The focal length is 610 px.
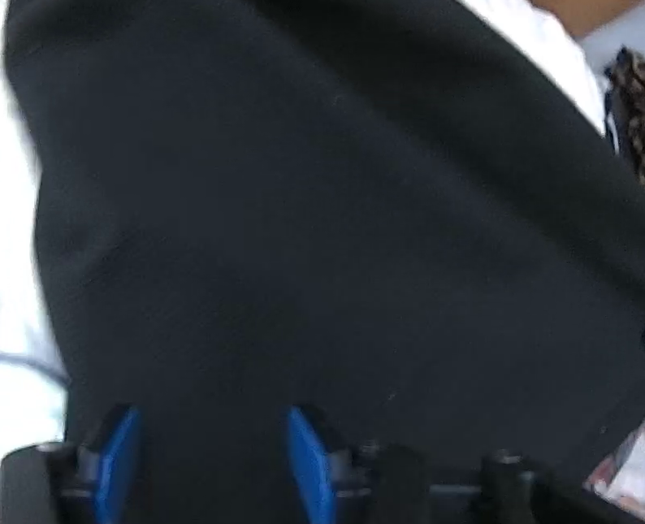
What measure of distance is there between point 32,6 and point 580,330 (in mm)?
265

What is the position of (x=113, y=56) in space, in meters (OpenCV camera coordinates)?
(-0.078, -0.080, 0.210)

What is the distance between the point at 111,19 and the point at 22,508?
0.194 metres

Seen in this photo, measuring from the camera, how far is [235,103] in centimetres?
21.5

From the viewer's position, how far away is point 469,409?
226mm

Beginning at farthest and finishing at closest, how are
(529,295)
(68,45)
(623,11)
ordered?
(623,11) > (529,295) > (68,45)

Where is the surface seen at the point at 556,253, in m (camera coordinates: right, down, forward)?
(0.100, -0.004, 0.241)

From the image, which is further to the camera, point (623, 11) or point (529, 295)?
point (623, 11)

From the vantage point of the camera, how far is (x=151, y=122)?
210mm

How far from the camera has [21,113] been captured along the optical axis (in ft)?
0.692

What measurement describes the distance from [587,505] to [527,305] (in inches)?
6.40

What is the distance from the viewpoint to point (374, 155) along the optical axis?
0.728 feet

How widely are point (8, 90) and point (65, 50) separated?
0.030 m

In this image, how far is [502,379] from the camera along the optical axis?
23.1cm

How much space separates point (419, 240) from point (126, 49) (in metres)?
0.134

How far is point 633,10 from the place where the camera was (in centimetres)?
51.8

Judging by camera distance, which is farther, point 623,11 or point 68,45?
point 623,11

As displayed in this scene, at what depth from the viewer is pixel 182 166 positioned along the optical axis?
210mm

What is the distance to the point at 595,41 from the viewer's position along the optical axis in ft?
1.831

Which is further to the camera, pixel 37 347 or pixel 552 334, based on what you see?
pixel 552 334

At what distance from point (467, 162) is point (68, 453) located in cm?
18.6

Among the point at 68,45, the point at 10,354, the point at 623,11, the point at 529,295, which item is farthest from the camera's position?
the point at 623,11

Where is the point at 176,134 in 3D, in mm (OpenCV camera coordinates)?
(-53, -47, 212)
